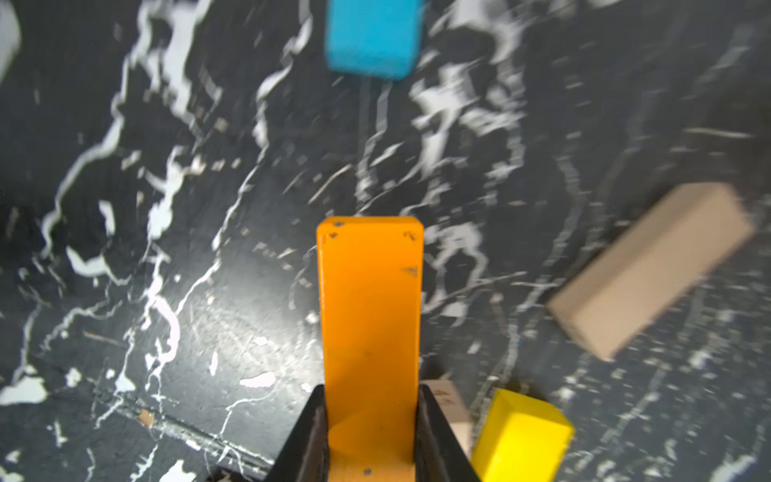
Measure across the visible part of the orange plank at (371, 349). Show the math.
Real span ≈ 2.5 cm
Endpoints: (323, 349), (418, 349)
Apparent span = 418 - 323 = 95 px
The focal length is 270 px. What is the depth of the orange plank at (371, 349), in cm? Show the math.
Distance = focal length × real span / apparent span = 270 × 2.5 / 95 = 7.1 cm
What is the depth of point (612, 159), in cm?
11.5
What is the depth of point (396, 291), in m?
0.07
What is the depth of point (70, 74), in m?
0.10
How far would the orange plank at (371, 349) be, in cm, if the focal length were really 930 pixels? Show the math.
Distance = focal length × real span / apparent span = 930 × 2.5 / 95 = 24.5 cm
